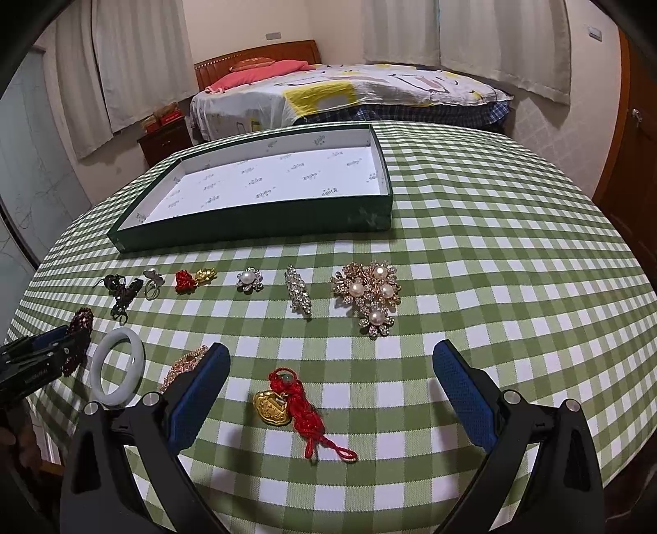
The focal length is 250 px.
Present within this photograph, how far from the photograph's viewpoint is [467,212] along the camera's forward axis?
21.9 centimetres

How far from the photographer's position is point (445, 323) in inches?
5.79

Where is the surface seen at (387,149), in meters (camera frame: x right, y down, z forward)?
(0.084, -0.189, 0.338)

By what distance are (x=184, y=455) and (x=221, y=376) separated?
0.241 ft

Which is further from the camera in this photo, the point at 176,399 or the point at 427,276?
the point at 427,276

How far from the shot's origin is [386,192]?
0.21 meters

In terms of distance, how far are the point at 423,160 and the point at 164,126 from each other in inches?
88.61

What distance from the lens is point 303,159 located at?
0.33 meters

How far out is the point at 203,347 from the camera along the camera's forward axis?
15.1cm

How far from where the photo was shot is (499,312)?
14.4cm

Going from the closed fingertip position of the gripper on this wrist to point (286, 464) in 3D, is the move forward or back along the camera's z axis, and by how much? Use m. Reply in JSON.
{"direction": "back", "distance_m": 0.028}

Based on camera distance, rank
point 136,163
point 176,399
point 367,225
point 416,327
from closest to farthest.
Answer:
point 176,399 → point 416,327 → point 367,225 → point 136,163

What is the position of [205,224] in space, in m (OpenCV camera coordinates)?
(-0.116, -0.047, 0.209)

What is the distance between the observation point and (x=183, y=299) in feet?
0.60

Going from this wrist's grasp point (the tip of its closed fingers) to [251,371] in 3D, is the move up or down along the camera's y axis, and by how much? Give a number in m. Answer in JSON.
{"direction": "down", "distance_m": 0.021}

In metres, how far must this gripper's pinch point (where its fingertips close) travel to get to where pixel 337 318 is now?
0.03

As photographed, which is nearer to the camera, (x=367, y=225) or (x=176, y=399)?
(x=176, y=399)

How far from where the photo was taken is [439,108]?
0.78 m

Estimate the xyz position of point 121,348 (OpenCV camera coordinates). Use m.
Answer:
(-0.180, 0.063, 0.153)

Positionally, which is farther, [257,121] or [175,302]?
[257,121]

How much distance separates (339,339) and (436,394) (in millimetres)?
66

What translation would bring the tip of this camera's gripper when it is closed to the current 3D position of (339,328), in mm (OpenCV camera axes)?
(4, -4, 25)

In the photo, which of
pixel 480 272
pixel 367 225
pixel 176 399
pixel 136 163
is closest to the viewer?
pixel 176 399

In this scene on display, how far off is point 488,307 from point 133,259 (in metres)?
0.36

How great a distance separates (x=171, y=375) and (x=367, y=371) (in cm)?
12.9

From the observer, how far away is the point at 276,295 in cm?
17.6

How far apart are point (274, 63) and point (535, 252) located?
2510mm
